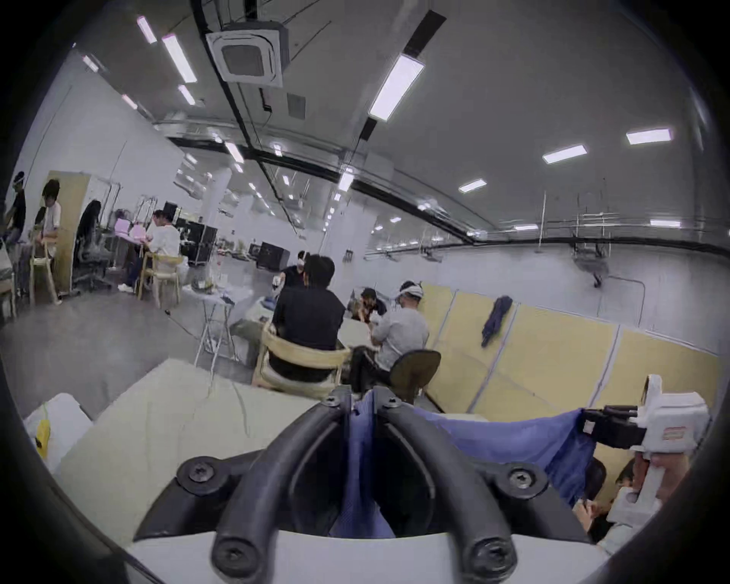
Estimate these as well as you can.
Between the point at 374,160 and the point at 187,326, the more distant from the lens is the point at 374,160.
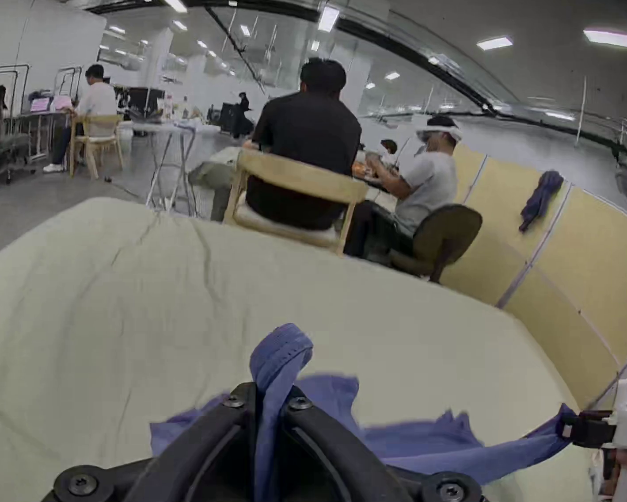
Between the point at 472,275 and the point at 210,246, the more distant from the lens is the point at 472,275.
